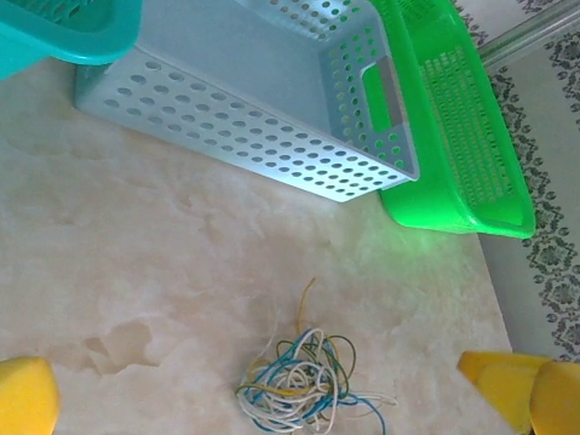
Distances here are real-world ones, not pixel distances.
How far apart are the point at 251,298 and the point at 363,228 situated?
18.4cm

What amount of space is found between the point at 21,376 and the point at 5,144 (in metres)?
0.212

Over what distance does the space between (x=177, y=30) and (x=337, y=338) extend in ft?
0.933

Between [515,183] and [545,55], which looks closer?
[515,183]

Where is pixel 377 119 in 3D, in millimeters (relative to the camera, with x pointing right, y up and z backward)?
(86, 97, -470)

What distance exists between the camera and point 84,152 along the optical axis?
0.288m

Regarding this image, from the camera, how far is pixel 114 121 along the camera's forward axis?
1.019 feet

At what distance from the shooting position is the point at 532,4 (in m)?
0.737

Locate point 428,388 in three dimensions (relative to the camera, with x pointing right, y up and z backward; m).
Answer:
(0.139, -0.171, -0.478)

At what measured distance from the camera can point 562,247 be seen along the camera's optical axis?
0.719m

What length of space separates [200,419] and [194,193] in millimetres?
150

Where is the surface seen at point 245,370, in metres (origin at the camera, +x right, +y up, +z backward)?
(-0.030, -0.102, -0.321)

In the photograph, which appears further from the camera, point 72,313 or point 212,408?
point 212,408

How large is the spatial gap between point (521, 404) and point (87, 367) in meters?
0.223

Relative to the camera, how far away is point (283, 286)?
376 millimetres

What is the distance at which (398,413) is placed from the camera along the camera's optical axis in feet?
1.405

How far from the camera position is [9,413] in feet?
0.266

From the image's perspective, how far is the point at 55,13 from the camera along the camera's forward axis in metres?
0.236

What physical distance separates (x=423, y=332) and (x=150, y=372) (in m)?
0.325

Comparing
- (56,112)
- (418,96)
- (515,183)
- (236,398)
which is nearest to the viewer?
(56,112)

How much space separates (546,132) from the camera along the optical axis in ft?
2.484

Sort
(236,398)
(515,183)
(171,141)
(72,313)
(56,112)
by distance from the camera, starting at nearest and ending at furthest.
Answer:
(72,313) < (56,112) < (236,398) < (171,141) < (515,183)

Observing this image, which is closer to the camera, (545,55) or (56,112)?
(56,112)
